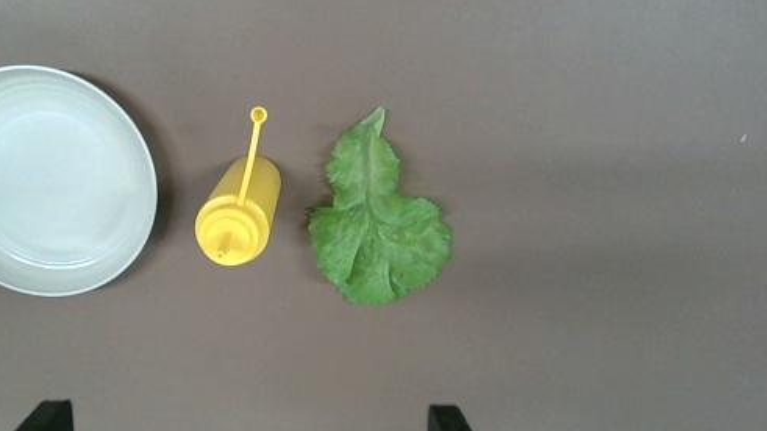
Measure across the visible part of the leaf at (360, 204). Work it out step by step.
Physical size ≈ 14.1 cm
Opposite edges: (332, 154), (408, 291)
Size in pixels = sqrt((408 - 332)^2 + (291 - 154)^2) = 157 px
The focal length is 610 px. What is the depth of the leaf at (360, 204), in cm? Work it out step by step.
Depth = focal length * physical size / size in pixels = 610 * 14.1 / 157 = 54.8 cm
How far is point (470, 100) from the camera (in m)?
0.500
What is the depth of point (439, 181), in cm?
51.9
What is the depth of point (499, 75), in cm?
49.4
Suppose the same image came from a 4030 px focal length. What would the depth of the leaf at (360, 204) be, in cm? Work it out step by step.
Depth = focal length * physical size / size in pixels = 4030 * 14.1 / 157 = 361.9 cm
